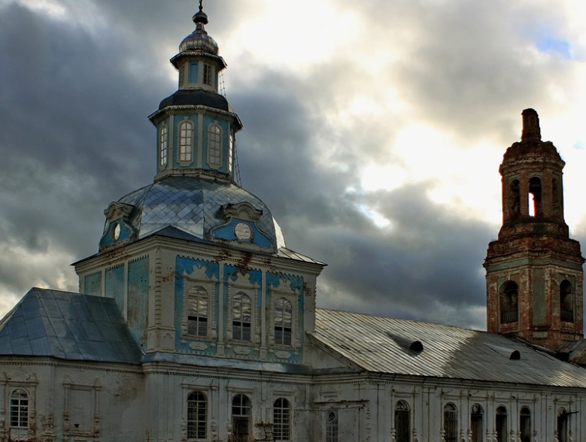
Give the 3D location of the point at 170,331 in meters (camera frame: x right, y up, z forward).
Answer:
(-3.58, -3.22, 26.01)

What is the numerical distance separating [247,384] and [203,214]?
5415 millimetres

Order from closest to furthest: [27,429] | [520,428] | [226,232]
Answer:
[27,429] → [226,232] → [520,428]

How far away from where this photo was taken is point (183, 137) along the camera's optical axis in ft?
101

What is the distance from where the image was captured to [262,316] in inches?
1116

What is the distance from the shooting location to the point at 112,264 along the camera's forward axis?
2838 centimetres

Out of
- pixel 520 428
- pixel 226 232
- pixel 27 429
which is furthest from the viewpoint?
pixel 520 428

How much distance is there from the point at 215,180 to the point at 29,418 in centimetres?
1038

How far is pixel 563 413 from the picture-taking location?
35.3m

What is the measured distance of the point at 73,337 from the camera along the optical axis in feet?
82.6

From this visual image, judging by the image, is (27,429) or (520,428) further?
(520,428)

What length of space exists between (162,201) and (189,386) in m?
5.87

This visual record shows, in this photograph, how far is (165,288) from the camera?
26.1 meters

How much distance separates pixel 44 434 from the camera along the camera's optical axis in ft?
77.2

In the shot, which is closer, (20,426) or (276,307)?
(20,426)

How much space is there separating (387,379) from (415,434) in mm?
2292

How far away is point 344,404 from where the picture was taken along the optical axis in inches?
1102

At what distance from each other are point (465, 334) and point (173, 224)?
55.8 ft

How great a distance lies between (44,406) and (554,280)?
26.8 m

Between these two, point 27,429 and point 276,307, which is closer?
point 27,429

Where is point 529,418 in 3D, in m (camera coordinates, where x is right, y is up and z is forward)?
(8.88, -7.42, 33.49)

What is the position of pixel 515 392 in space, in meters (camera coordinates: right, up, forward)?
(8.24, -6.36, 32.99)

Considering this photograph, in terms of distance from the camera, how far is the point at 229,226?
27953 millimetres
